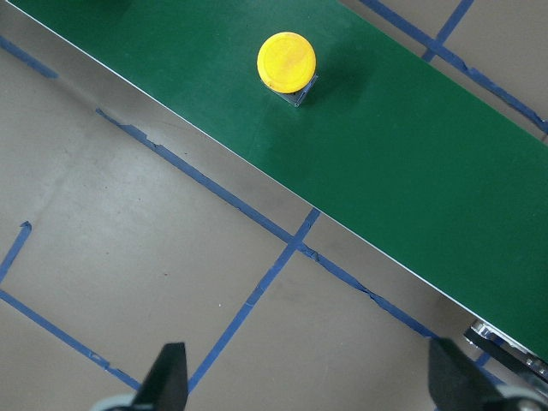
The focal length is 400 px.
[INFO] TCP line-up move for the yellow cap: 0.5 centimetres to the left, 13.9 centimetres up
[INFO] camera depth of the yellow cap: 25.2 centimetres
